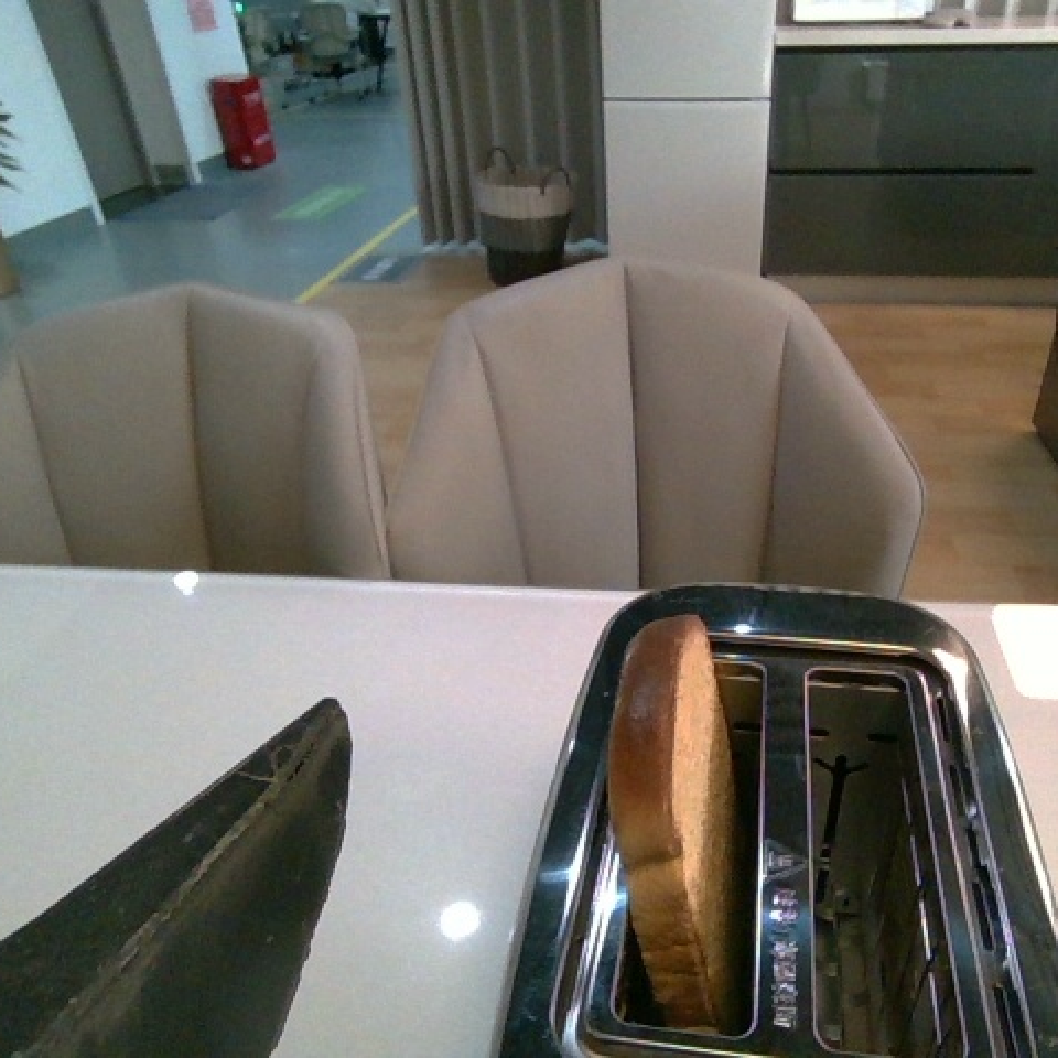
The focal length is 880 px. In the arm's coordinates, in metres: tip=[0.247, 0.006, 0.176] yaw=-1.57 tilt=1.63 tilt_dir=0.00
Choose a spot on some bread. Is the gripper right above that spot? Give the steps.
Bread: at (679, 818)
Spot straight below the gripper: below the image
Error right in the image: about 0.001 m
Error up in the image: about 0.101 m
Image right, in the arm's axes = (cos(yaw), sin(yaw)) = (cos(-1.57), sin(-1.57)) = (0.001, -1.000)
Image up, in the arm's axes = (-sin(yaw), cos(yaw)) = (1.000, 0.001)
Move = error right * image right + error up * image up = 0.001 * (0.001, -1.000) + 0.101 * (1.000, 0.001) = (0.101, -0.001) m
Target = tip + move = (0.247, 0.006) + (0.101, -0.001) = (0.348, 0.005) m
Distance to move = sqrt(0.101^2 + (-0.001)^2) = 0.101 m
Lined up (within 0.02 m)? 0.101 >= 0.02, so no
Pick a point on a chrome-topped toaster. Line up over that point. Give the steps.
Chrome-topped toaster: at (560, 884)
Spot straight below the gripper: below the image
Error right in the image: about -0.033 m
Error up in the image: about 0.103 m
Image right, in the arm's axes = (cos(yaw), sin(yaw)) = (cos(-1.57), sin(-1.57)) = (0.001, -1.000)
Image up, in the arm's axes = (-sin(yaw), cos(yaw)) = (1.000, 0.001)
Move = error right * image right + error up * image up = -0.033 * (0.001, -1.000) + 0.103 * (1.000, 0.001) = (0.103, 0.033) m
Target = tip + move = (0.247, 0.006) + (0.103, 0.033) = (0.350, 0.039) m
Distance to move = sqrt(0.103^2 + 0.033^2) = 0.108 m
Lined up before the move (within 0.02 m)? 0.108 >= 0.02, so no
